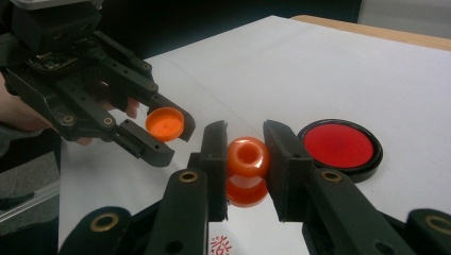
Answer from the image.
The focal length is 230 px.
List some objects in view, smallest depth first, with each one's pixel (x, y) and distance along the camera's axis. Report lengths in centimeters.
red ink pad: [346, 147]; 19.8 cm
white paper sheet: [296, 74]; 33.1 cm

